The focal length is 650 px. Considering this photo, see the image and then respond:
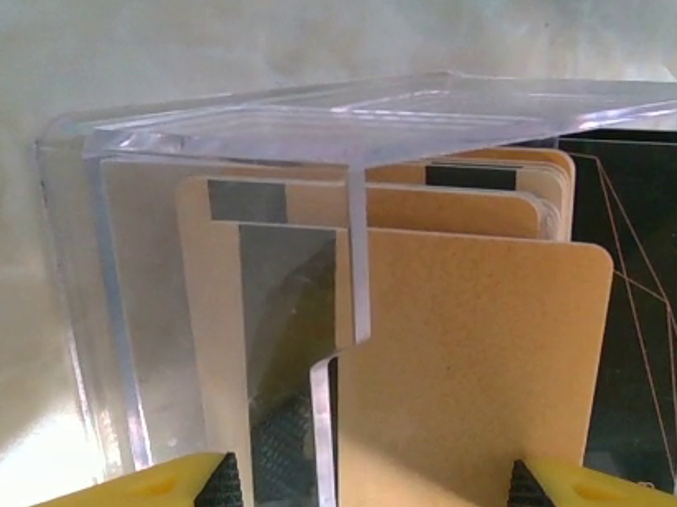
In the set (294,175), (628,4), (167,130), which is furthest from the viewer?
(628,4)

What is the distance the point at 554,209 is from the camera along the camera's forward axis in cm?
8.5

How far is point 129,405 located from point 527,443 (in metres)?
0.07

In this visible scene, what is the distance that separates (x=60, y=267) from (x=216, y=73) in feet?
0.13

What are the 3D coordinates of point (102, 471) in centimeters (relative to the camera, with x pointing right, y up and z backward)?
(-3.9, -3.7, -11.0)

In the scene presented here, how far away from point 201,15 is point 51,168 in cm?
3.4

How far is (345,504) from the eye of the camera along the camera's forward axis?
0.10 metres

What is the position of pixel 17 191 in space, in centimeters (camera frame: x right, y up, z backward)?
(-4.4, 0.9, -9.2)

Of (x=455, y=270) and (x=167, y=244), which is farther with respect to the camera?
(x=167, y=244)

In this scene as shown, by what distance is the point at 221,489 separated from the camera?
8.5 centimetres

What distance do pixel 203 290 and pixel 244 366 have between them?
1.2cm

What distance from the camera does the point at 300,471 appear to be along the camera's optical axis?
93mm

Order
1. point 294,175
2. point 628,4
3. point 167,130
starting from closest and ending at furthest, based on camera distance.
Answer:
point 294,175 → point 167,130 → point 628,4

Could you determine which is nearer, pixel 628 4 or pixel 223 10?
pixel 223 10

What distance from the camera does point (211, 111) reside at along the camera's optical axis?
0.11 meters

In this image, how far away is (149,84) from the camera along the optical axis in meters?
0.10

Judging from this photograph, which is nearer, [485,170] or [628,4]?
[485,170]

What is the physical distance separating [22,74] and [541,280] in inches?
2.90

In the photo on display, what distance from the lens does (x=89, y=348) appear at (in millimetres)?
104

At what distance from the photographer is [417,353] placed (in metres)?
0.09

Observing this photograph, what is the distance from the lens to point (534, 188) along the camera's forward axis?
8.6 centimetres

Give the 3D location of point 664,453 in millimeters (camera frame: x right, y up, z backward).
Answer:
(54, -33, -103)

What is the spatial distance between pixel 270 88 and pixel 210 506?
7.1 cm
